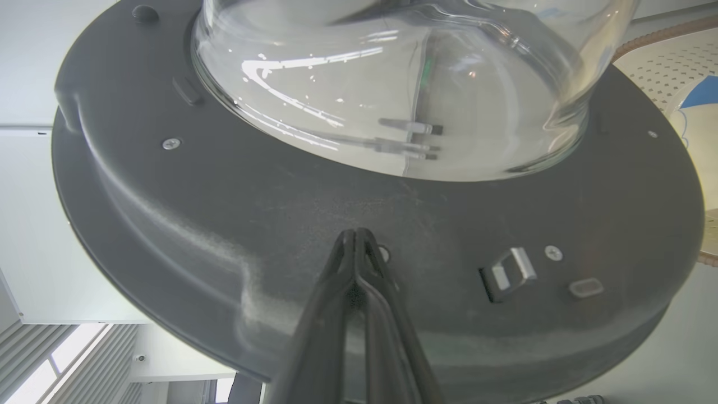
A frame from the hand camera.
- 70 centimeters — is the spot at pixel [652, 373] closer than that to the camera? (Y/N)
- Y
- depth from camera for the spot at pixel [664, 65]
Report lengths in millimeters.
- 321 millimeters
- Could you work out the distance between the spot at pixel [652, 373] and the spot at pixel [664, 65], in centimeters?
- 43.9 centimeters
